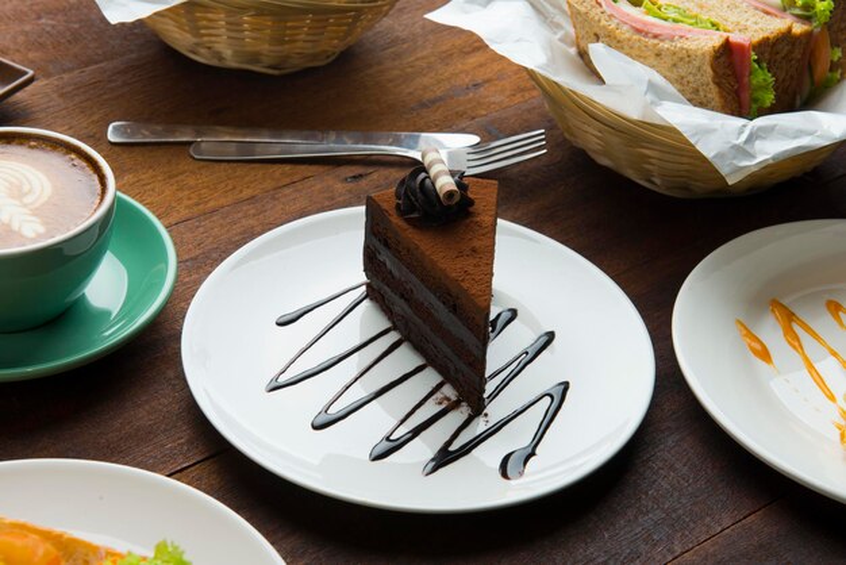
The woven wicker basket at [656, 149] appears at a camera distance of 810mm.
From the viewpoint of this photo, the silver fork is 859mm away.
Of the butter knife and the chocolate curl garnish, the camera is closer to the chocolate curl garnish.
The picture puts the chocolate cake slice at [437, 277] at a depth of 730mm.
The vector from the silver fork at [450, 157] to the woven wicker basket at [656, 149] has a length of 116mm.
